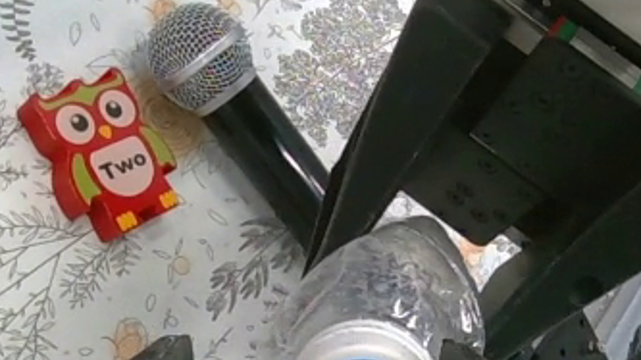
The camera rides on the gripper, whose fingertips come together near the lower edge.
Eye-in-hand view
Work out how far the gripper fingertips are from the microphone @ [203, 66]. Tell me briefly.
Answer: roughly 232 mm
Which side would I find the red owl block @ [112, 162] on relative to my fingers, left or right? Tell me briefly.
Answer: Going by the photo, left.
Along the gripper's pointing direction, how far is the fingertip plane from the red owl block @ [112, 162]? Tell me briefly.
Answer: Still 167 mm.
